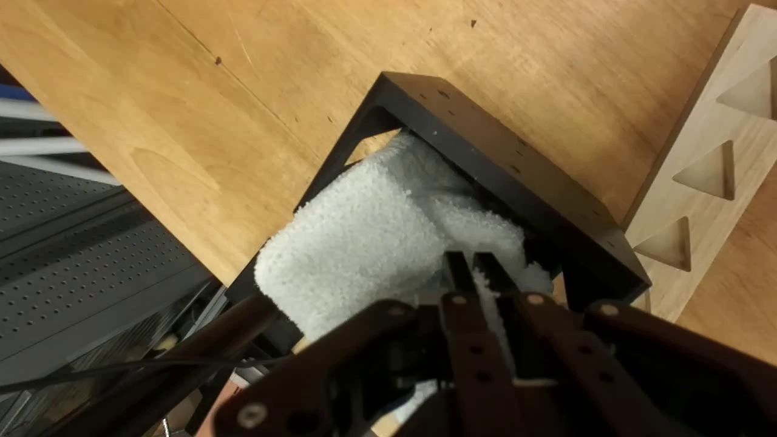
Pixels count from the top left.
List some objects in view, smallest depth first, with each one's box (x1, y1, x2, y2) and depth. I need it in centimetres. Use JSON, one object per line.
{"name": "wooden board", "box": [625, 5, 777, 320], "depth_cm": 26.2}
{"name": "wooden board", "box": [0, 0, 777, 363], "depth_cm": 35.5}
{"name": "gray perforated metal panel", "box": [0, 203, 197, 361], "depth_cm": 94.2}
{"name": "gray perforated metal panel", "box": [0, 162, 112, 232], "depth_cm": 96.1}

